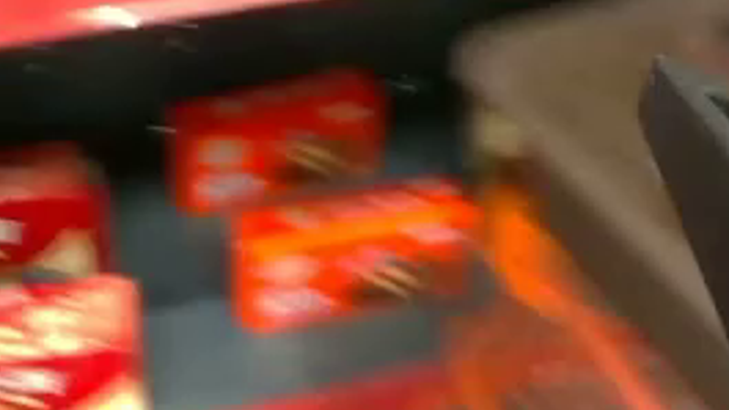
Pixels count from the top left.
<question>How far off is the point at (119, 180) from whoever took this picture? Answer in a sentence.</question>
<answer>The distance from the camera to the point at (119, 180) is 26.1 inches.</answer>
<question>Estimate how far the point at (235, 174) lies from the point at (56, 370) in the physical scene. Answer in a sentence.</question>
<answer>The point at (56, 370) and the point at (235, 174) are 8.1 inches apart.</answer>
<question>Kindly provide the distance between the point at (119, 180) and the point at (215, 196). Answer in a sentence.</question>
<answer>The actual distance between the point at (119, 180) and the point at (215, 196) is close to 3.0 inches.</answer>
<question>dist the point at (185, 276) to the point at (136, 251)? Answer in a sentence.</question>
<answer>From the point at (185, 276) to the point at (136, 251) it is 1.6 inches.</answer>
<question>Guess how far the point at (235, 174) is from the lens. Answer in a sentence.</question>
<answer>The scene depth at the point at (235, 174) is 25.8 inches.</answer>
